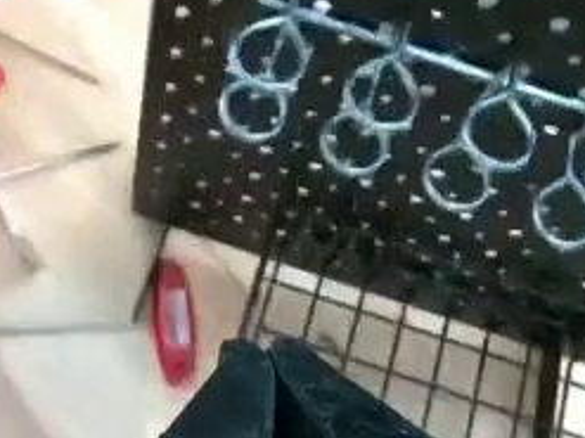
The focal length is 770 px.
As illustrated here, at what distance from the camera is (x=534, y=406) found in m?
0.492

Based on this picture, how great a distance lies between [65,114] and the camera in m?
0.509

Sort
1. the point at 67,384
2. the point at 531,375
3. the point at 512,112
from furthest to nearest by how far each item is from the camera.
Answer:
the point at 531,375 → the point at 67,384 → the point at 512,112

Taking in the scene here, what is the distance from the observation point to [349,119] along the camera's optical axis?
336 mm

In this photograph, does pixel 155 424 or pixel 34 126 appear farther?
pixel 34 126

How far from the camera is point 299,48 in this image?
299mm

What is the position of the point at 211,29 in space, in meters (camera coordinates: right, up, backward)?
(-0.033, 0.076, -0.308)

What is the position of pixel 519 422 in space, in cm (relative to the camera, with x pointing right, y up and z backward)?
(13.8, -12.6, -48.7)

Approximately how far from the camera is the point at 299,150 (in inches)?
14.50

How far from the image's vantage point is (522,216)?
37.4 centimetres

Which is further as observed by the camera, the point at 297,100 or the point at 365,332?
the point at 365,332

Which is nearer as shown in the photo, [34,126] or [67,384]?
[67,384]

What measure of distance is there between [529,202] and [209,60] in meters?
0.157

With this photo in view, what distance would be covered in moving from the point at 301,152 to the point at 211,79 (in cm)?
6.0

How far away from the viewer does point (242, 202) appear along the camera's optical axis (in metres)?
0.432

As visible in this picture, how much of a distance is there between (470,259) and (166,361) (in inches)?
7.15

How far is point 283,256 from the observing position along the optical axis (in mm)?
481

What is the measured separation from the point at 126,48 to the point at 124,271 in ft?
0.560

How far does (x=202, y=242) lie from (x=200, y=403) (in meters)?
0.415

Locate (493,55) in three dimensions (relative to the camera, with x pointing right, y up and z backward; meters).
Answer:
(0.071, 0.059, -0.289)

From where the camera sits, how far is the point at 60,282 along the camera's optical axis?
0.460 metres

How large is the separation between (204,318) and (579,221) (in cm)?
22.4

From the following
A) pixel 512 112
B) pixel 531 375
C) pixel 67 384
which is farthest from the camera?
pixel 531 375
